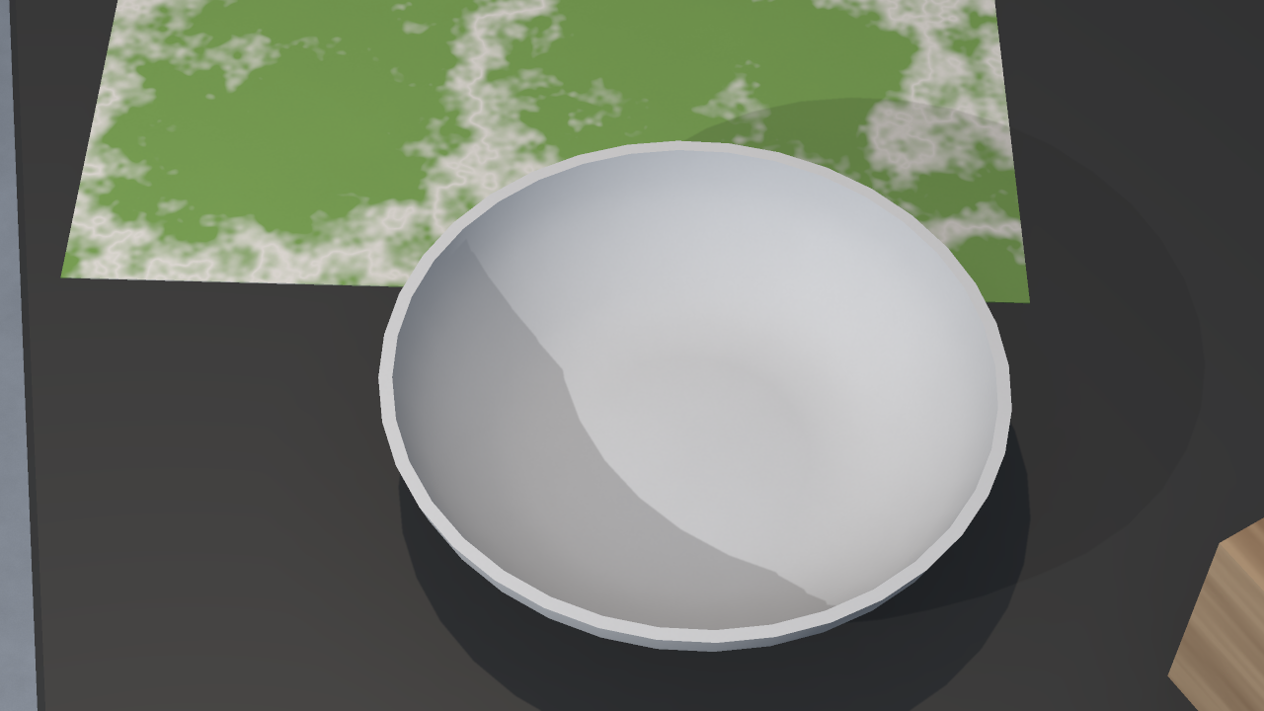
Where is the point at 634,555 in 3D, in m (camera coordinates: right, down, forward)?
(0.001, 0.044, 0.538)

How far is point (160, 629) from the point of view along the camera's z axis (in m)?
0.527

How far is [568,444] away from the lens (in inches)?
21.88

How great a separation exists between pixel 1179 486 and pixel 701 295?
0.120 metres

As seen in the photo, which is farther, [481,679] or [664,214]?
[664,214]

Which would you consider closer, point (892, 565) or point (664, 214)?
point (892, 565)

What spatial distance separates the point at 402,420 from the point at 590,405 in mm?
54

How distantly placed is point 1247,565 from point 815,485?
10.6 cm

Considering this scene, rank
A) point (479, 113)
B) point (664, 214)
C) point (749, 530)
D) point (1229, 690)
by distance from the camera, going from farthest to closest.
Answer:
point (479, 113) → point (664, 214) → point (749, 530) → point (1229, 690)

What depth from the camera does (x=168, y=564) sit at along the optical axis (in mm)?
538

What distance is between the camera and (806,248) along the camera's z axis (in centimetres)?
57.7

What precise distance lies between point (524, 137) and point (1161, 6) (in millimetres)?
179

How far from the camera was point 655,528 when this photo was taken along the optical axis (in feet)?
1.779

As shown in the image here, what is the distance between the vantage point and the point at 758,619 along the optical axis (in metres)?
0.518

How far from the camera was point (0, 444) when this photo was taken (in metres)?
1.659

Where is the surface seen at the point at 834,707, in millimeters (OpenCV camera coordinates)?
(43, 75, 520)

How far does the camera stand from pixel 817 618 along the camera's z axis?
19.42 inches

